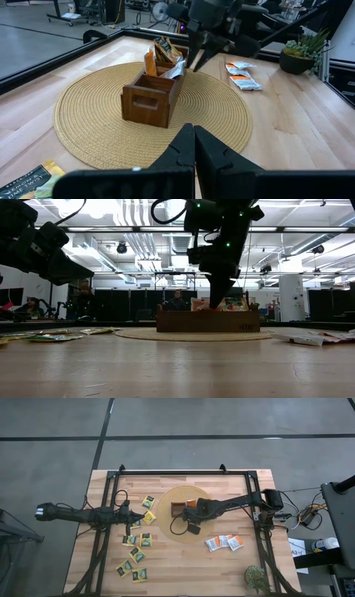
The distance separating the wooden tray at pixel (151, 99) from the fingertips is 18 cm.
